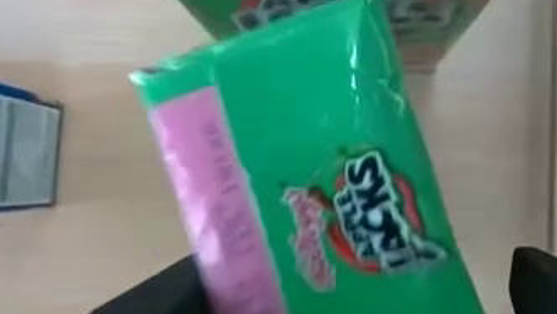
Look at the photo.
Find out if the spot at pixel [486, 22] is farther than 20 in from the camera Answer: No.
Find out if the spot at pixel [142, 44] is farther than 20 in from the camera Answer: No.
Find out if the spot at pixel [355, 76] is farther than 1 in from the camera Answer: Yes.
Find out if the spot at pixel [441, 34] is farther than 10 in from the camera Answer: No.
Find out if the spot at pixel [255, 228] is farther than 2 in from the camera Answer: Yes.
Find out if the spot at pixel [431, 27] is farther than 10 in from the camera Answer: No.
